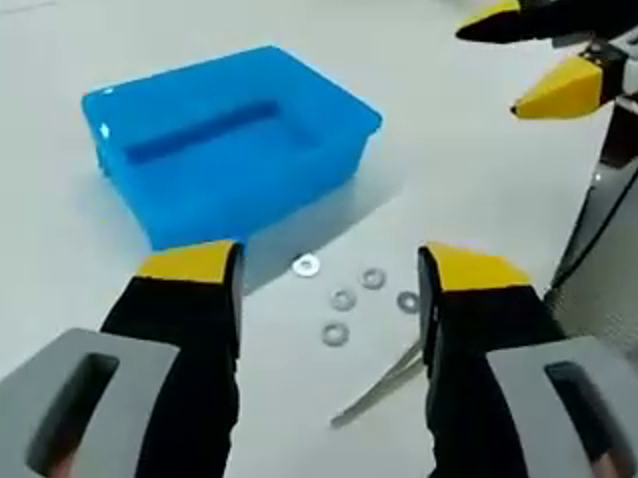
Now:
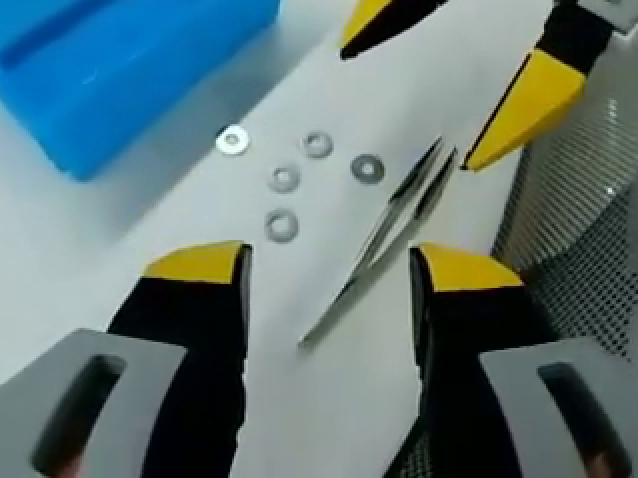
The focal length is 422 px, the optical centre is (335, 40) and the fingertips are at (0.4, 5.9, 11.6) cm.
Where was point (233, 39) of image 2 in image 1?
[317, 187]
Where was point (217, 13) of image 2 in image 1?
[306, 163]
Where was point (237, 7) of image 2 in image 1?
[323, 161]
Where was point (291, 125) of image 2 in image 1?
[354, 260]
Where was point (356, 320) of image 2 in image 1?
[380, 412]
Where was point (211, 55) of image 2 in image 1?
[298, 196]
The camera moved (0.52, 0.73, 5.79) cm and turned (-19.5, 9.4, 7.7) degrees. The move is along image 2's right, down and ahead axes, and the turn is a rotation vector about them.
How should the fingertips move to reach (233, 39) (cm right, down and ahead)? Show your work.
Same point in image 1: (317, 187)
Lens distortion: too large to triangulate
Depth by eye ≈ 22.1 cm
Right of the camera ≈ -5.5 cm
Down from the camera ≈ -0.1 cm
From the fingertips = (right, down, depth) − fingertips = (-5.5, -0.1, 22.1) − (0.4, 5.9, 11.6) = (-5.9, -6.0, 10.5) cm
Would the fingertips close on that exact spot? no
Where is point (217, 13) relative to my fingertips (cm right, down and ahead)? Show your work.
Same point in image 1: (306, 163)
Lens distortion: too large to triangulate
Depth by eye ≈ 19.3 cm
Right of the camera ≈ -5.6 cm
Down from the camera ≈ -1.3 cm
From the fingertips = (right, down, depth) − fingertips = (-5.6, -1.3, 19.3) − (0.4, 5.9, 11.6) = (-6.0, -7.2, 7.7) cm
Would the fingertips close on that exact spot? no
